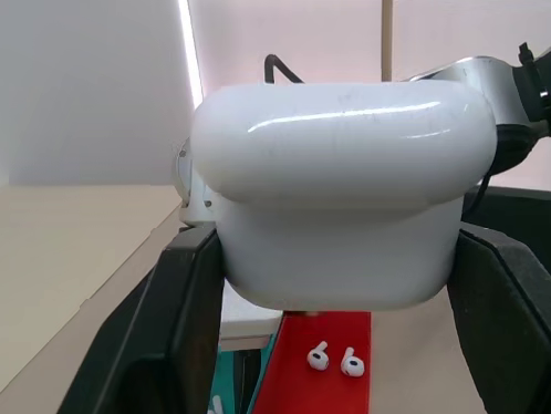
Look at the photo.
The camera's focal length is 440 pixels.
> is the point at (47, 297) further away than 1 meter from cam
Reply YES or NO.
NO
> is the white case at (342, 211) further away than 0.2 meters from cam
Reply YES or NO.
NO
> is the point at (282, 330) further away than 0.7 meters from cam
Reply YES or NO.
NO
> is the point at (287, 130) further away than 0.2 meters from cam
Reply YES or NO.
NO
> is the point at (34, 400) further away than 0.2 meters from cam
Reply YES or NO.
YES
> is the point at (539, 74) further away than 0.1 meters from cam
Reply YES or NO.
YES
